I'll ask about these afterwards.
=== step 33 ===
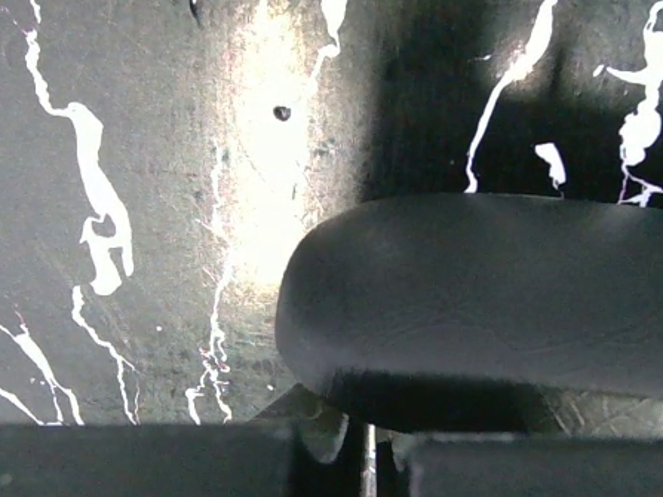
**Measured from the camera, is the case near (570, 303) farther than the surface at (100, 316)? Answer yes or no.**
No.

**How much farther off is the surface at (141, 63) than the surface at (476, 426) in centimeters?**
5.3

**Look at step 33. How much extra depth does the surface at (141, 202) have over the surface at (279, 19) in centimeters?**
2.5

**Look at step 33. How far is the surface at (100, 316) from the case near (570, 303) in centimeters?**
13.2

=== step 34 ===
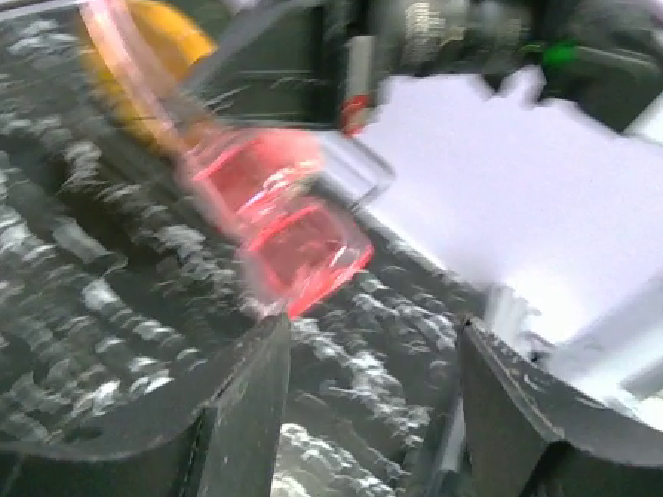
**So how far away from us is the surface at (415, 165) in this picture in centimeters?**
88.0

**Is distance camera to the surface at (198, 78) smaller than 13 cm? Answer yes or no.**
No.

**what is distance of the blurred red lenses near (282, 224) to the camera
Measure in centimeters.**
24.9

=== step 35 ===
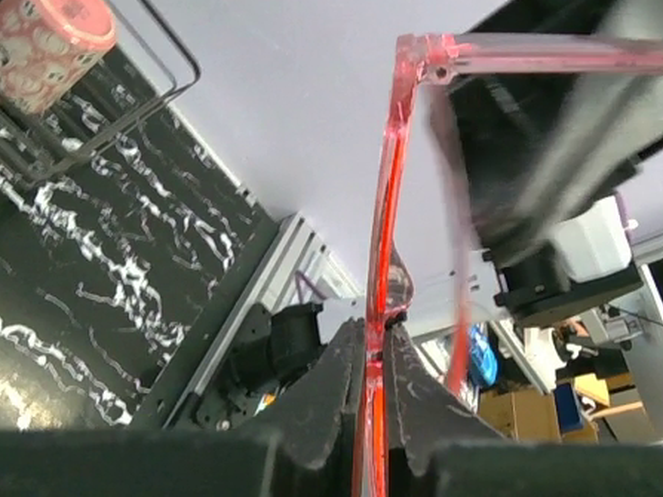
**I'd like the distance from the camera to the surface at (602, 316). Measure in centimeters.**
102.8

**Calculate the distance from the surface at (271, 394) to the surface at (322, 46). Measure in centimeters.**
75.2

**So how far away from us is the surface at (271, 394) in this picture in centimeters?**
9.4

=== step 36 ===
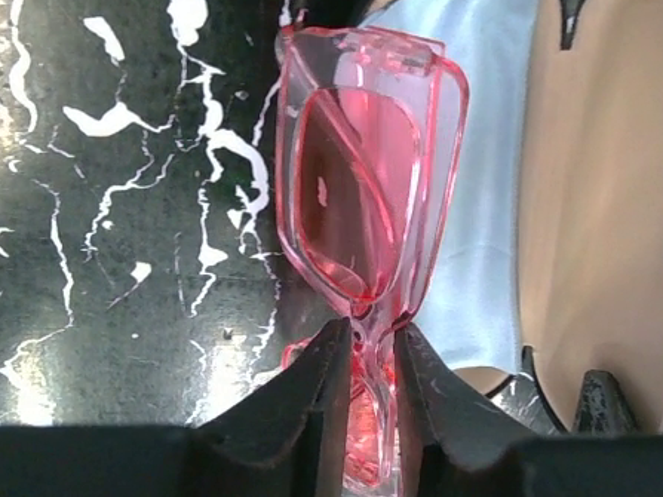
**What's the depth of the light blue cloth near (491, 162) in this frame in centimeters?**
17.3

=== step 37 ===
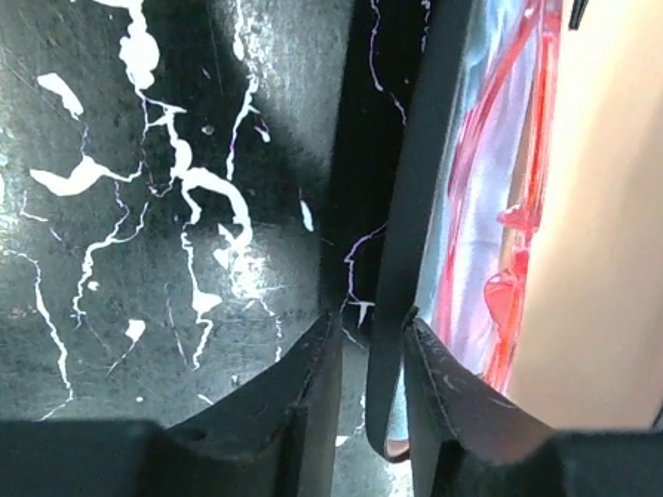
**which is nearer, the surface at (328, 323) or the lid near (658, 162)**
surface at (328, 323)

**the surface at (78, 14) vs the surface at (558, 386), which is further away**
surface at (558, 386)

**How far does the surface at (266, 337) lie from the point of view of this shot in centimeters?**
18.7

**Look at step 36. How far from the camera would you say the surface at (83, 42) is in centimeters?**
13.8

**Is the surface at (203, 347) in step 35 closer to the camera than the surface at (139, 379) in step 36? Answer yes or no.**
No.

